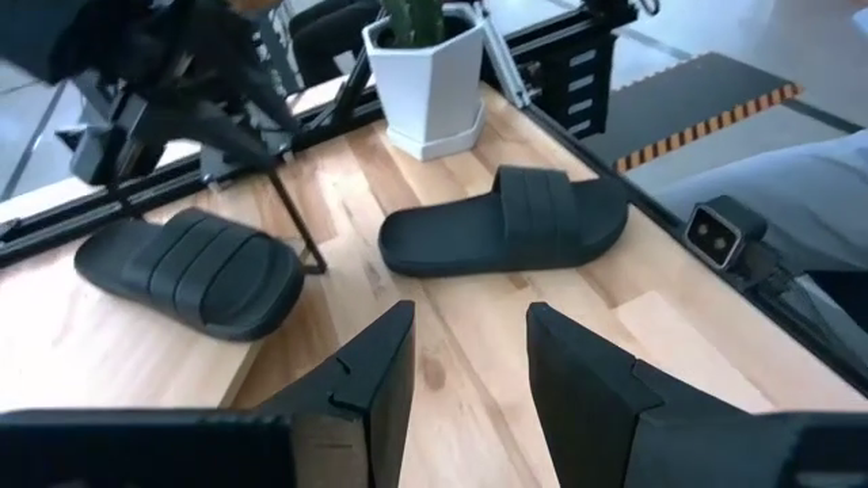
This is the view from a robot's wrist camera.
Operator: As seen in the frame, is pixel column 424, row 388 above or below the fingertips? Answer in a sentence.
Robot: Pixel column 424, row 388 appears below the fingertips in the frame.
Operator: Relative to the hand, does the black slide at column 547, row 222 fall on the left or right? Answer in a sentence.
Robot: In the photo, the black slide at column 547, row 222 is found to the right of the gripper.
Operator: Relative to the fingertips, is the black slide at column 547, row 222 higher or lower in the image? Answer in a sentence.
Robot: In the image, the black slide at column 547, row 222 appears higher than the fingertips.
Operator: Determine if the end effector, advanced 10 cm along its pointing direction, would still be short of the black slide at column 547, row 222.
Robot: yes
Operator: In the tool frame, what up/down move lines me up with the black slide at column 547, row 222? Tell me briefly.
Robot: It's 5.6 cm down.
